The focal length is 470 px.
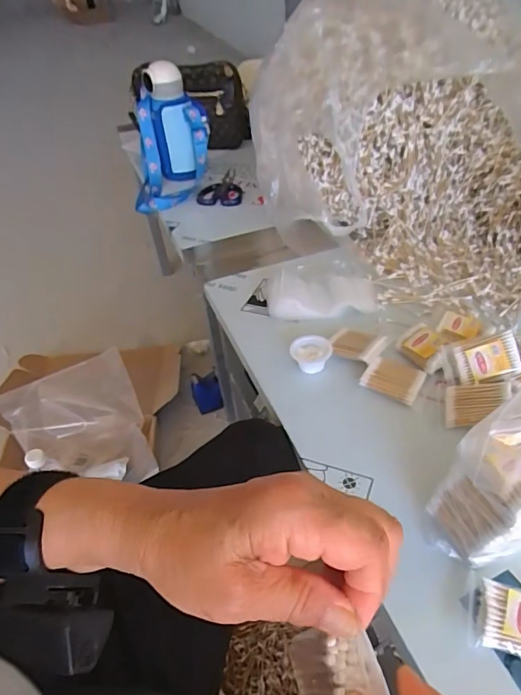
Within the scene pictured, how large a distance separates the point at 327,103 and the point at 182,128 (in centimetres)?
37.1

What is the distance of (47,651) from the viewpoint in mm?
227

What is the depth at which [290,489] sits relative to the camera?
0.620ft

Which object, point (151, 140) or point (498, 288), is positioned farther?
point (151, 140)

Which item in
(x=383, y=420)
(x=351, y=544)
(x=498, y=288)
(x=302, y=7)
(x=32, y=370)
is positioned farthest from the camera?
(x=32, y=370)

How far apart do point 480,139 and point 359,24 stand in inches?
10.34

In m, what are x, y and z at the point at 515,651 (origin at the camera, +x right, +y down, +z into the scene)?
(0.208, 0.249, 0.343)

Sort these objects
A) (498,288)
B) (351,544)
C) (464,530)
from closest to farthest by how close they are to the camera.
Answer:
1. (351,544)
2. (464,530)
3. (498,288)

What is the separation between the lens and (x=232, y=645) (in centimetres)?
75.2

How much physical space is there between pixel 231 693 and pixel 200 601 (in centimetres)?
67.6

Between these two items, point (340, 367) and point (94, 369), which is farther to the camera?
point (94, 369)

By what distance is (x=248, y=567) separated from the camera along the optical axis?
0.607 feet

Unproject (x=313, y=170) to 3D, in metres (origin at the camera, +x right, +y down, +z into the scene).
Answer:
(0.095, -0.299, 0.832)

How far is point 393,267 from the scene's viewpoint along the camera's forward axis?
2.473ft

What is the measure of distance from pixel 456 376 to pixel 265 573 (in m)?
0.465

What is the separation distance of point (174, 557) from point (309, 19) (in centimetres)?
79.1

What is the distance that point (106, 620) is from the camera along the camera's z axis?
24.2 cm

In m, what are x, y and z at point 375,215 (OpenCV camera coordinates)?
(0.207, -0.229, 0.838)

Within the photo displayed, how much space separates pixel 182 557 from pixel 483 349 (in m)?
0.479

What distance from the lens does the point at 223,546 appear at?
185 mm

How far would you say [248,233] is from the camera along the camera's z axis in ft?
2.972

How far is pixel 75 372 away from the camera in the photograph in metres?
1.100
